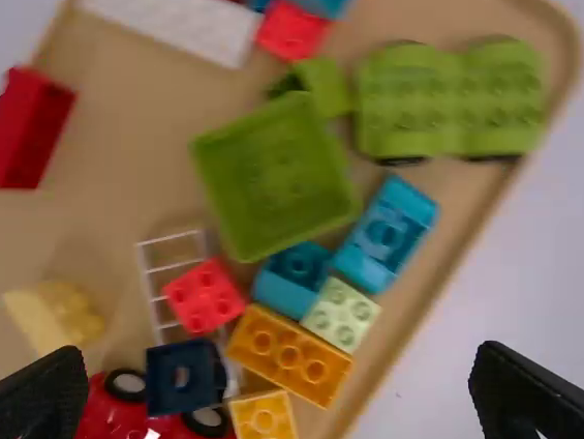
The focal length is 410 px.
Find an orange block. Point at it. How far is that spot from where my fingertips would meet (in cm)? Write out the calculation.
Where the fingertips would meet: pixel (280, 367), depth: about 9.5 cm
Orange block: pixel (289, 355), depth: about 22.0 cm
Forward = object depth - fingertip depth = 22.0 - 9.5 = 12.5 cm
Right of the fingertips: about 0.6 cm
Down from the fingertips: about 3.9 cm
Straight-line distance = sqrt(forward^2 + right^2 + down^2) = sqrt(12.5^2 + 0.6^2 + 3.9^2) = 13.1 cm
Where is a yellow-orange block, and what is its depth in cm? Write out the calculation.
Location: (266, 430)
Edge pixels: (237, 437), (294, 426)
Apparent size = sqrt((294 - 237)^2 + (437 - 426)^2) = 58 px
Real size: about 3.3 cm
Distance from the camera = focal length * real size / apparent size = 410 * 3.3 / 58 = 23.3 cm
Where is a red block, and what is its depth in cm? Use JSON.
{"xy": [23, 127], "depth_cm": 21.0}
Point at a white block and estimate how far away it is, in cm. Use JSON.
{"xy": [171, 16], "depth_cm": 22.1}
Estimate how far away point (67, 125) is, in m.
0.241
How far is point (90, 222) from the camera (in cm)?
24.4
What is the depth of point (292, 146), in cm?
20.6
